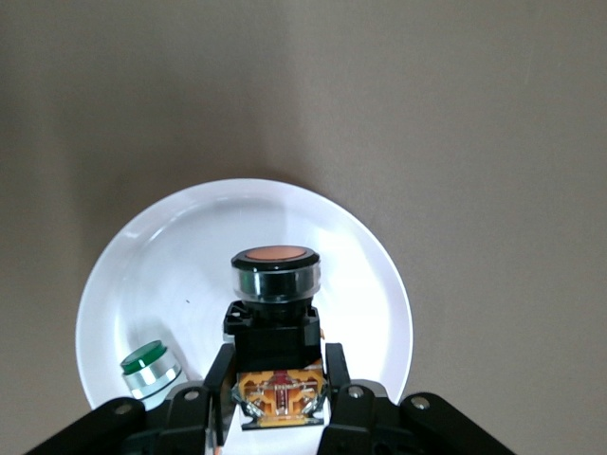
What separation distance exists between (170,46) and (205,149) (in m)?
0.06

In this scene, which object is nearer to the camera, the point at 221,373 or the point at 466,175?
the point at 221,373

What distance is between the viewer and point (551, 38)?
0.21m

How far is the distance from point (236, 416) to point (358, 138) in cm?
17.4

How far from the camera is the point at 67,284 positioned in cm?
21.1

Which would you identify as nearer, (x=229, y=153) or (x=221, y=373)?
(x=221, y=373)

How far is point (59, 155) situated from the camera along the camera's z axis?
0.20 meters

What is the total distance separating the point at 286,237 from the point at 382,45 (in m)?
0.12

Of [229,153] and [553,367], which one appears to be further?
[553,367]

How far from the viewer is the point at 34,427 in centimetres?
21.9

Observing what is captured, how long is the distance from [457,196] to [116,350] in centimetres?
21.9

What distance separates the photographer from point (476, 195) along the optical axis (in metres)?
0.22

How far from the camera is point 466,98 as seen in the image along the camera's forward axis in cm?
21.3

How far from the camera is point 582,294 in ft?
0.76

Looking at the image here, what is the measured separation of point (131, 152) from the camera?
20.4cm

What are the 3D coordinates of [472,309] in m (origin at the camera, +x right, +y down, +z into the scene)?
(0.104, 0.050, 0.228)

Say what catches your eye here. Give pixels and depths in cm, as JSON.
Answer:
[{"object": "pink plate", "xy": [151, 274], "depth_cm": 20.9}, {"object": "orange switch", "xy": [274, 284], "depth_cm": 13.5}, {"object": "green cap", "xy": [149, 369], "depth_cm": 19.2}]

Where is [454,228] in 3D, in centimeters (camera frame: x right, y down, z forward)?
(9.0, 0.0, 22.1)
